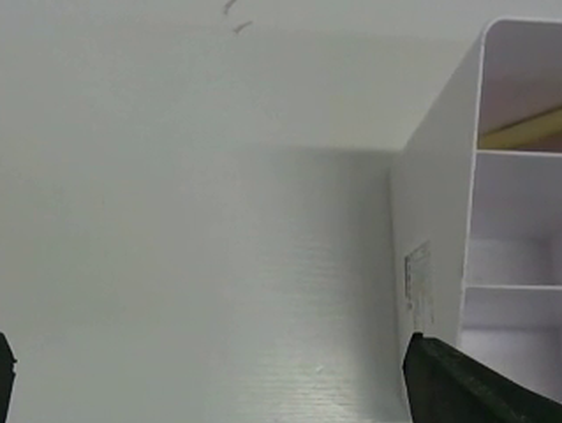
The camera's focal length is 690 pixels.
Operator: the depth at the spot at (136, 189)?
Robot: 37.3 cm
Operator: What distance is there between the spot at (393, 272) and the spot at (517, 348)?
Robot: 7.6 cm
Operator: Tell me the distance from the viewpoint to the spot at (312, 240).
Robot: 37.8 cm
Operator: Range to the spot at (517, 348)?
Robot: 37.1 cm
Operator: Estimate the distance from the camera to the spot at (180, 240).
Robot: 36.7 cm
